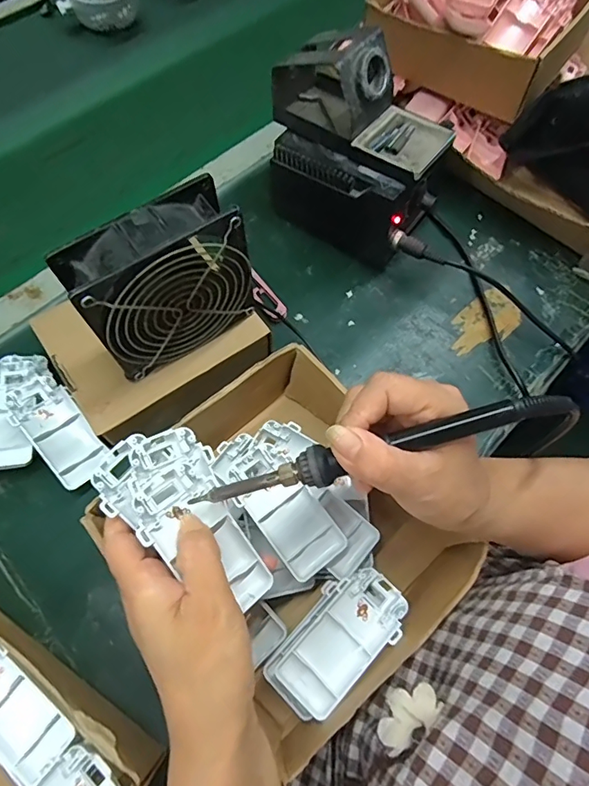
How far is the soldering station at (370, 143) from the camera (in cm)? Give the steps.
Opposite edges: (372, 25), (372, 267)
Actual span across the line of sight ≈ 23.7 cm
Span in the image = 267 - 25 = 242 px
Focal length ≈ 470 px
Distance = focal length × actual span / span in the image = 470 × 23.7 / 242 = 46.0 cm
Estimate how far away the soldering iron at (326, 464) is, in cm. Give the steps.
Opposite edges: (212, 489), (572, 427)
Actual span across the line of sight ≈ 19.7 cm
Span in the image = √((572 - 212)² + (489 - 427)²) = 365 px
Distance = focal length × actual span / span in the image = 470 × 19.7 / 365 = 25.4 cm
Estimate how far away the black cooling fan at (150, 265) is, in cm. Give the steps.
Opposite edges: (73, 307), (242, 216)
Actual span across the line of sight ≈ 14.0 cm
Span in the image = √((242 - 73)² + (307 - 216)²) = 192 px
Distance = focal length × actual span / span in the image = 470 × 14.0 / 192 = 34.3 cm
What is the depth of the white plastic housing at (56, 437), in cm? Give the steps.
Opposite edges: (13, 389), (89, 481)
Actual span across the line of sight ≈ 9.9 cm
Span in the image = √((89 - 13)² + (481 - 389)²) = 119 px
Distance = focal length × actual span / span in the image = 470 × 9.9 / 119 = 39.1 cm
